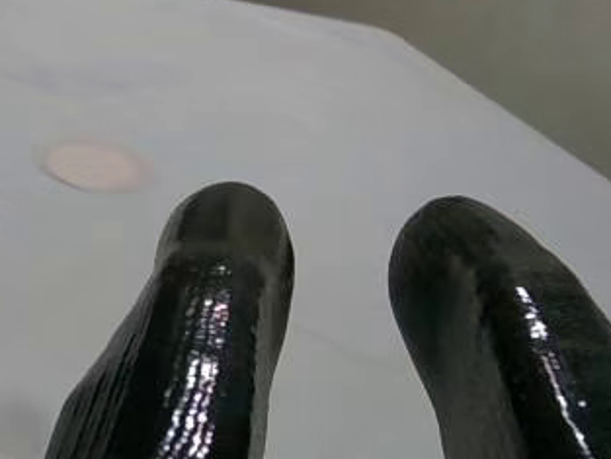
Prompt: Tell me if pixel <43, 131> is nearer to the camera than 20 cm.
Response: No.

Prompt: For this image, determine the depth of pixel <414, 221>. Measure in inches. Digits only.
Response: 3.9

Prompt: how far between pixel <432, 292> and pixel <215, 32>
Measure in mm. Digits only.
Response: 668

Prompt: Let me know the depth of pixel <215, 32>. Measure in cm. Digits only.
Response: 72.3

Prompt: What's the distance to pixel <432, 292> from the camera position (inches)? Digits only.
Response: 3.5

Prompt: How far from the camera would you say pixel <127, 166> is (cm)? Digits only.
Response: 37.5

